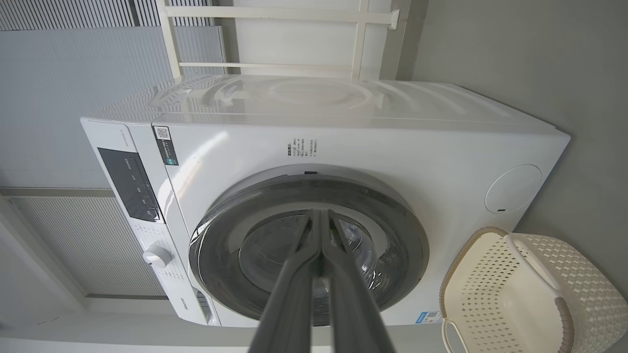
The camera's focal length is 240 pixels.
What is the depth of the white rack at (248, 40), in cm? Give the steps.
Physical size ~ 81.6 cm
Edge pixels: (164, 40), (363, 40)
Apparent size = 363 - 164 = 199 px
Distance from the camera = focal length * physical size / apparent size = 240 * 81.6 / 199 = 98.4 cm
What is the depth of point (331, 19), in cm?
97.1
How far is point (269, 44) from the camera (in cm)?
106.8
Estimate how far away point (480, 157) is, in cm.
38.0
